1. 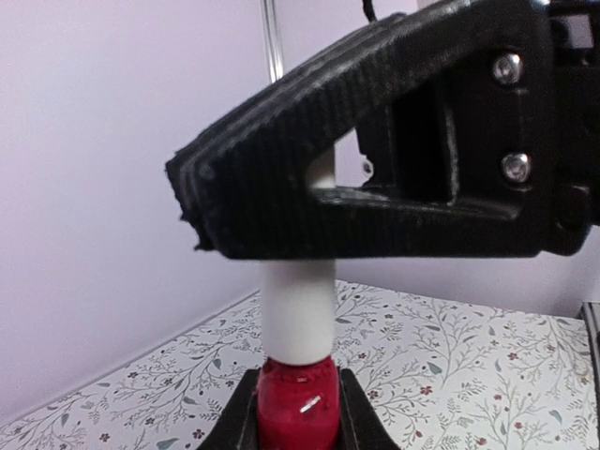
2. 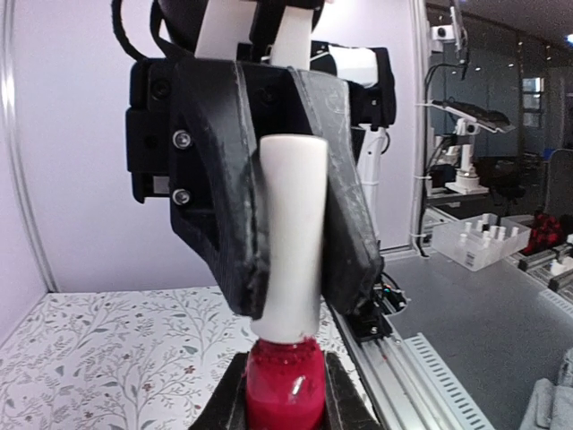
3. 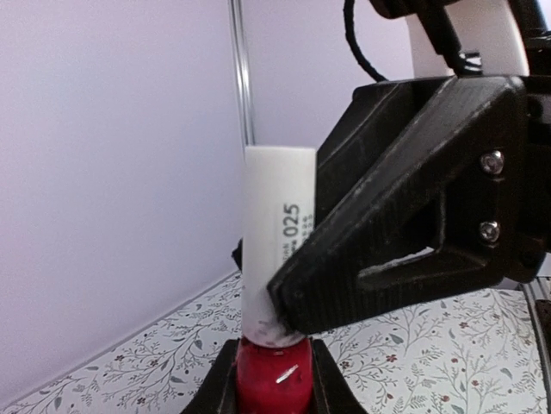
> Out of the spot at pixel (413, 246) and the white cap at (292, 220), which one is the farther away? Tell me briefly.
The spot at pixel (413, 246) sits farther back.
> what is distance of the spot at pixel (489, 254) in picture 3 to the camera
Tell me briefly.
Somewhere near 2.8 inches.
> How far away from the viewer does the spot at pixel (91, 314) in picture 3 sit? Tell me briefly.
The depth is 18.2 inches.
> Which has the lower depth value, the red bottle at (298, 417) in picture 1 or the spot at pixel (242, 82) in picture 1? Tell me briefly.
the red bottle at (298, 417) in picture 1
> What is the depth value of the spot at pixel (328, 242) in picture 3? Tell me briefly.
The spot at pixel (328, 242) in picture 3 sits about 2.3 inches away.
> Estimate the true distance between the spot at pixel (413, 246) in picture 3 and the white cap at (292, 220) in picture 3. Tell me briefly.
I get 2.2 inches.
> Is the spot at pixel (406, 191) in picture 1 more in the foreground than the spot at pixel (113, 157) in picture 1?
Yes.
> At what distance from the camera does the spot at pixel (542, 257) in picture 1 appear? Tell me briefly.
Around 19.7 inches.
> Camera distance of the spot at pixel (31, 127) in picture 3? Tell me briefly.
14.3 inches from the camera.
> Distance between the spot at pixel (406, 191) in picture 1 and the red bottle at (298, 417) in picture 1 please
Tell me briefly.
Somewhere around 2.4 inches.
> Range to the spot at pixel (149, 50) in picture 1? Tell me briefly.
Estimated at 20.0 inches.
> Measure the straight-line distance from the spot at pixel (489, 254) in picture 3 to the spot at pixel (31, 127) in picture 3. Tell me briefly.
They're about 22.3 inches apart.
